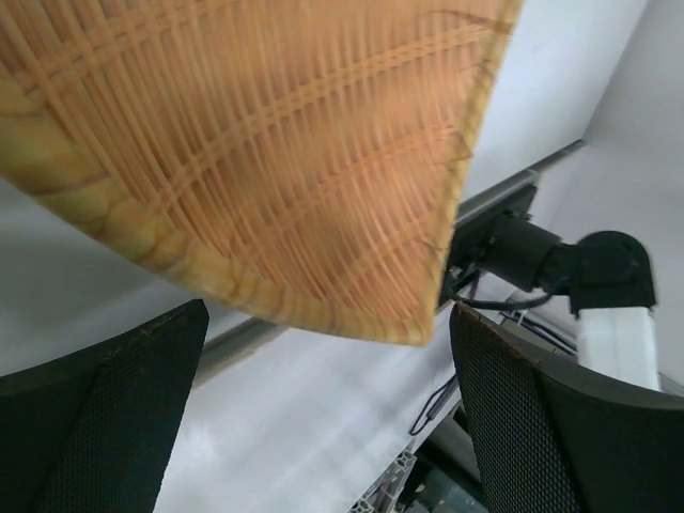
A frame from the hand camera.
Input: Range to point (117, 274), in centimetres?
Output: 13.9 centimetres
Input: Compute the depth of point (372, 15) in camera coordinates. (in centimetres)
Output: 15.8 centimetres
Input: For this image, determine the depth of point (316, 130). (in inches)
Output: 6.5 inches
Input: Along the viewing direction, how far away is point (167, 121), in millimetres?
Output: 116 millimetres
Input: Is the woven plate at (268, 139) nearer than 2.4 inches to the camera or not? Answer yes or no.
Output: no
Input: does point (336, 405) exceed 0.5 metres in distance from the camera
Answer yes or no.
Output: no
